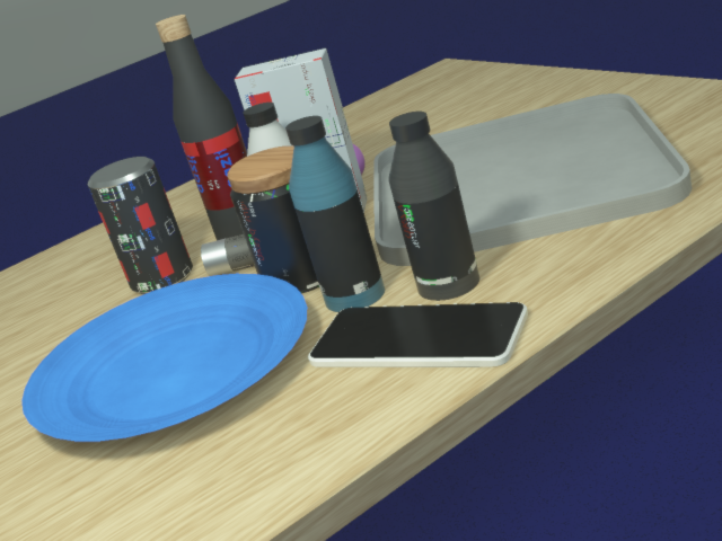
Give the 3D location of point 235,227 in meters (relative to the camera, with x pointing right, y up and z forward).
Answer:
(-0.130, 0.045, 1.001)

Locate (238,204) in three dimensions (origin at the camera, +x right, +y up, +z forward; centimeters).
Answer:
(-10.6, 5.7, 83.8)

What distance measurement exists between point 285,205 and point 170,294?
14.9 cm

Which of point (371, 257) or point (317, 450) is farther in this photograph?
point (371, 257)

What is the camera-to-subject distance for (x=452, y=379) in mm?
687

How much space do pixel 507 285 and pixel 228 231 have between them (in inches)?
13.41

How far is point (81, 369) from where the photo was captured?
825 mm

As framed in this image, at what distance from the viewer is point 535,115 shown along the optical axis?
1.080m

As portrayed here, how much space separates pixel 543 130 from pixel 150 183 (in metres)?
0.431

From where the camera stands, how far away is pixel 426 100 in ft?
4.178

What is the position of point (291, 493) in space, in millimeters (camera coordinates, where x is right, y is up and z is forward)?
(-44, -142, 620)

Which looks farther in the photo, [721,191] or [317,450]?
[721,191]

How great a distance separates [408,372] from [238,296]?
0.708 feet

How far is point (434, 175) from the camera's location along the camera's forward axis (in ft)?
2.447

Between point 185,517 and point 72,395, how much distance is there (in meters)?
0.213

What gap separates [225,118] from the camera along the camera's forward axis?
37.87 inches

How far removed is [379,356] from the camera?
2.374 feet

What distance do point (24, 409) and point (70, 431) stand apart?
61mm

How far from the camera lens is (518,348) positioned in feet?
2.298

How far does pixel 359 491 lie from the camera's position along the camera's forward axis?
623mm
